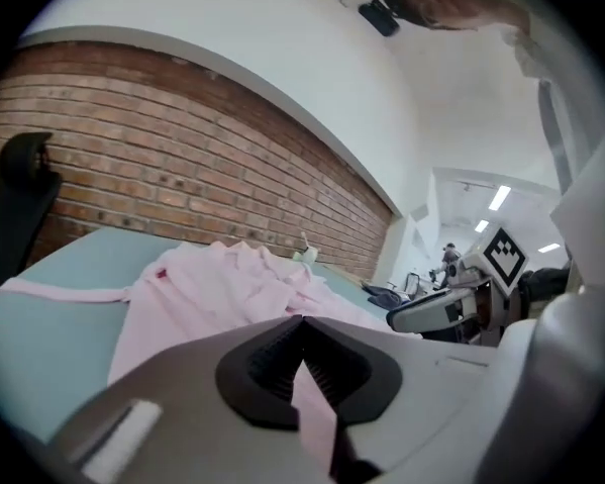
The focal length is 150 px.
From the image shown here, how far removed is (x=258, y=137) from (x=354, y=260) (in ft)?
3.737

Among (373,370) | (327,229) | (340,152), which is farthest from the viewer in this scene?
(327,229)

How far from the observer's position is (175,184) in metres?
0.433

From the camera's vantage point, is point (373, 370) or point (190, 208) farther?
point (190, 208)

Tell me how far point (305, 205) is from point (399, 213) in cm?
122.1

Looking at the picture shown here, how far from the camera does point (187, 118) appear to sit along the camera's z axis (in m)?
0.383

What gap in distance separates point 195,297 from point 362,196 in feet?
4.024

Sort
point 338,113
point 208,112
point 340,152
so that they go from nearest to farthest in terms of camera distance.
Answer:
point 208,112 → point 338,113 → point 340,152

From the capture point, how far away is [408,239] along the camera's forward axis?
1604mm

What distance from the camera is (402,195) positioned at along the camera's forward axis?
135.1cm

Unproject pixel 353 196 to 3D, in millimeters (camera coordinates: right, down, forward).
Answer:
(373, -336, 1072)

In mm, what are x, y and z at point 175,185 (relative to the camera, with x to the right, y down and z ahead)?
(-457, -206, 434)

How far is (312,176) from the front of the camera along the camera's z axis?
80.5 cm

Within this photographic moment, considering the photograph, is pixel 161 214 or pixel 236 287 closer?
pixel 236 287

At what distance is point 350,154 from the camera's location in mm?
767

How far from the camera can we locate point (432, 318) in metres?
0.128

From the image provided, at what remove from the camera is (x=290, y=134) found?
0.658 metres

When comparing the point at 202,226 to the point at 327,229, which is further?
the point at 327,229

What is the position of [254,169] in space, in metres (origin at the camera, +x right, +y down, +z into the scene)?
(-0.208, -0.315, 0.604)

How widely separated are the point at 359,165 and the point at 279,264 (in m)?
0.773

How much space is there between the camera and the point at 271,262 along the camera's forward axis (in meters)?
0.535

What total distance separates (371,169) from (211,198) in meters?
0.944

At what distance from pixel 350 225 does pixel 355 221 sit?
0.196 feet
